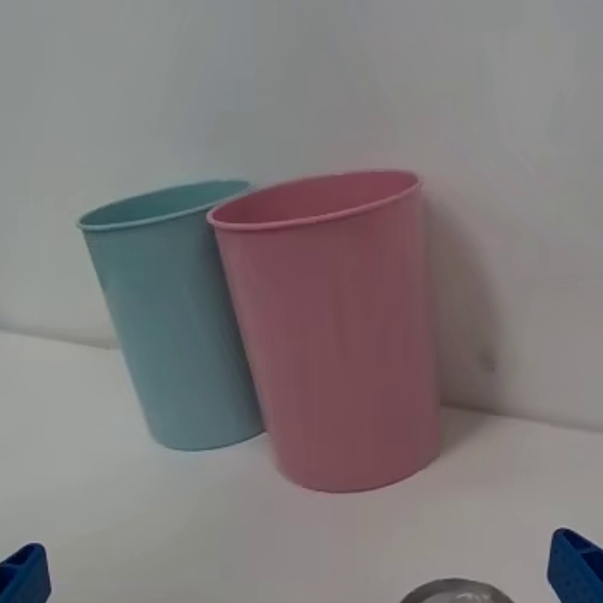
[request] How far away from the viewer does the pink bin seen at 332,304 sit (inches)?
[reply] 18.5 in
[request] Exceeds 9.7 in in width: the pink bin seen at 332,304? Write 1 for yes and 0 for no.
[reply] 0
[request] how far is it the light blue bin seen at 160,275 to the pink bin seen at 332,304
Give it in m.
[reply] 0.167 m
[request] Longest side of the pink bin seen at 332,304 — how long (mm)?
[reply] 265 mm
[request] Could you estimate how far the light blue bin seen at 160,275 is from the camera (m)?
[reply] 0.560 m
